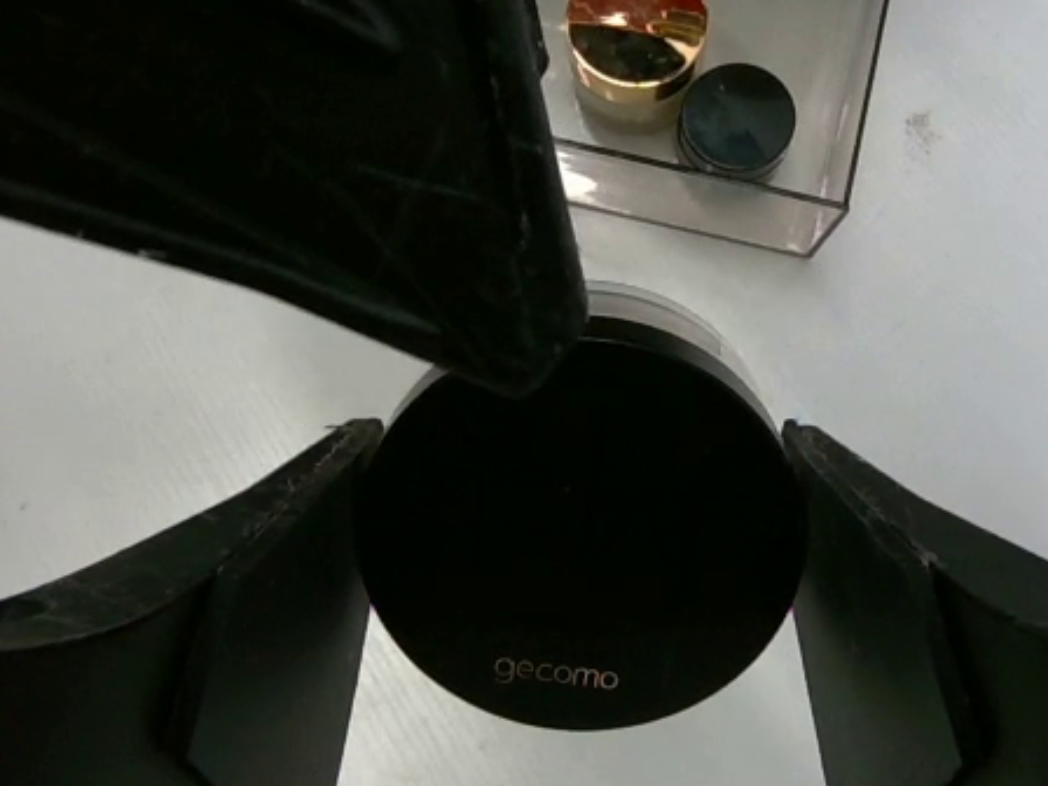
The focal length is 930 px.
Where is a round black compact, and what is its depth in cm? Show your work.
Position in the image: (583, 546)
Edges: (385, 624), (778, 439)
Apparent size = sqrt((778 - 385)**2 + (624 - 439)**2) = 434 px
Physical size ~ 6.1 cm
Depth = focal length * physical size / apparent size = 930 * 6.1 / 434 = 13.1 cm
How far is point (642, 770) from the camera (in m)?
0.34
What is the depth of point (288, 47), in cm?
7.1
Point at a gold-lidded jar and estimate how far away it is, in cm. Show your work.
Position in the image: (637, 15)
Edges: (569, 42), (702, 42)
Apparent size = 702 - 569 = 133 px
Physical size ~ 5.1 cm
Depth = focal length * physical size / apparent size = 930 * 5.1 / 133 = 35.7 cm
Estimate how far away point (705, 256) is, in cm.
38.4
